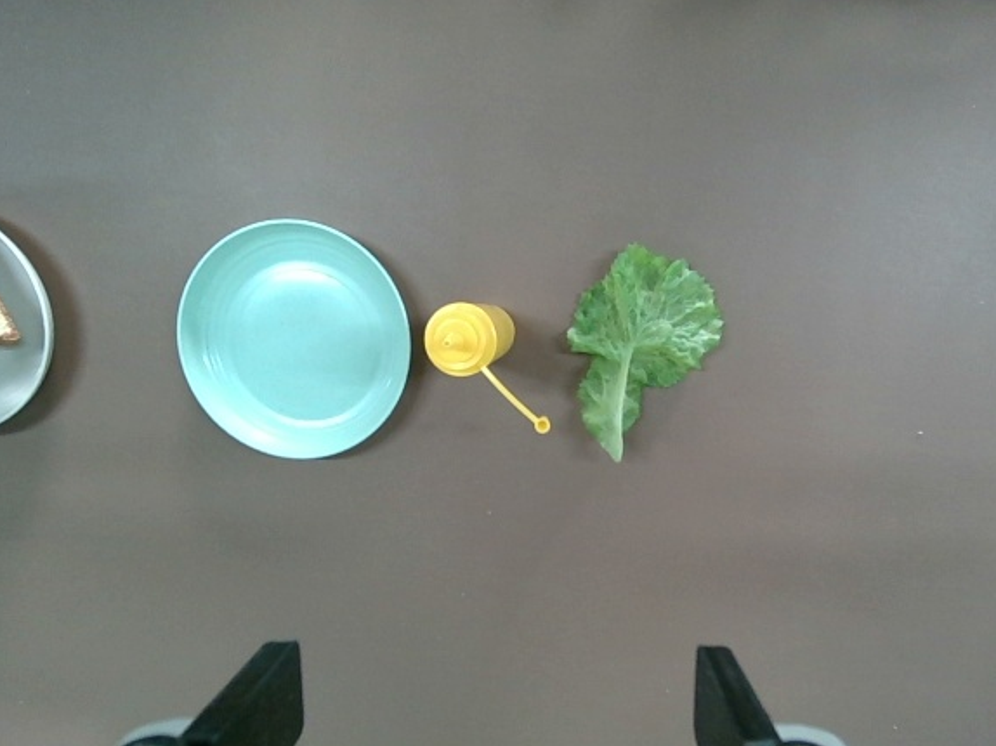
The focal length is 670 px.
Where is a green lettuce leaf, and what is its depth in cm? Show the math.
Position in the image: (646, 323)
Edges: (581, 401), (692, 271)
Span in the image = √((692 − 581)² + (401 − 271)²) = 171 px
Physical span ≈ 14.1 cm
Distance = focal length × physical span ÷ span in the image = 670 × 14.1 ÷ 171 = 55.2 cm
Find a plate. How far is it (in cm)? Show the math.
Position in the image: (292, 314)
Edges: (294, 219), (294, 457)
Span in the image = 457 − 219 = 238 px
Physical span ≈ 19.9 cm
Distance = focal length × physical span ÷ span in the image = 670 × 19.9 ÷ 238 = 56.0 cm
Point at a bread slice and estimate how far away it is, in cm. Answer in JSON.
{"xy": [2, 328], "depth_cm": 55.1}
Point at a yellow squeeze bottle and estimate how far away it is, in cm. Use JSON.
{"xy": [469, 335], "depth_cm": 42.5}
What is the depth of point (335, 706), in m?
0.643
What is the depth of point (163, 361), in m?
0.591
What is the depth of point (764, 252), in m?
0.554
